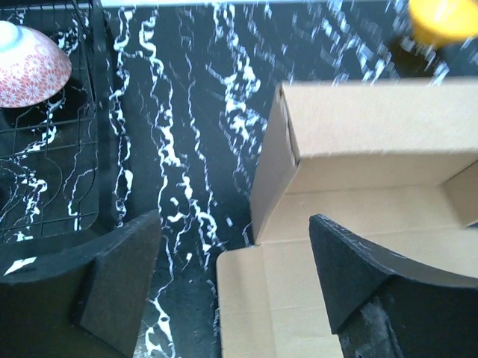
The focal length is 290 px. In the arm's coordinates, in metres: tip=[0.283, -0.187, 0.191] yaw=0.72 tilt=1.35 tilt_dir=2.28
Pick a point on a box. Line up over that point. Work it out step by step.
Box: pixel (411, 139)
Going straight down, the gripper lands at: (224, 279)
Offset right in the image ≈ 0.112 m
Offset up in the image ≈ 0.060 m
Image right, in the arm's axes = (cos(yaw), sin(yaw)) = (cos(0.72), sin(0.72)) = (0.752, 0.659)
Image up, in the arm's axes = (-sin(yaw), cos(yaw)) = (-0.659, 0.752)
Move = offset right × image right + offset up × image up = 0.112 × (0.752, 0.659) + 0.060 × (-0.659, 0.752) = (0.045, 0.119) m
New position = tip + move = (0.283, -0.187) + (0.045, 0.119) = (0.328, -0.068) m
Distance to move = √(0.045² + 0.119²) = 0.127 m
Lined up to begin with (within 0.02 m)? 0.127 ≥ 0.02, so no
